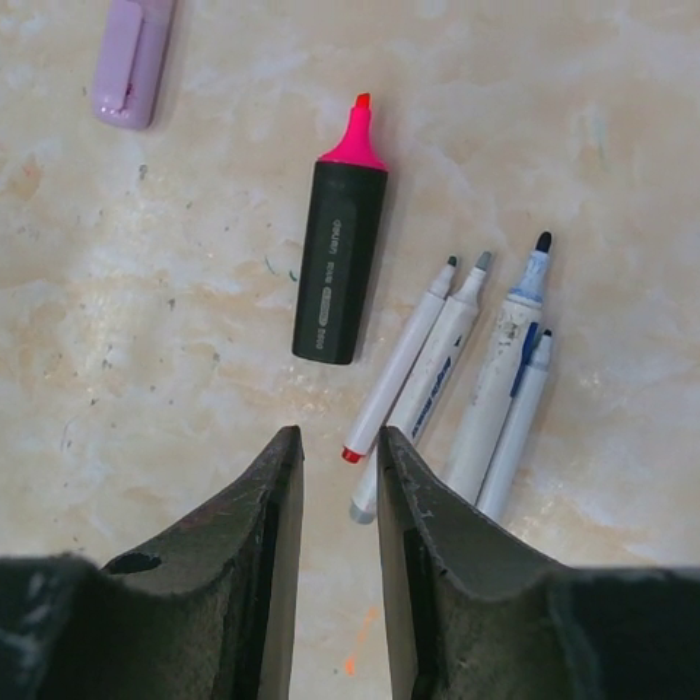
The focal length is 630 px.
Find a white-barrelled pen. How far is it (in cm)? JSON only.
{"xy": [428, 309], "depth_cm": 23.3}
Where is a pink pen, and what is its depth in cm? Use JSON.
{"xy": [123, 91], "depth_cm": 24.3}
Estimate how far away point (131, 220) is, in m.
0.265
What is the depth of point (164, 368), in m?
0.266
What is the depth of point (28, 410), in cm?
28.3
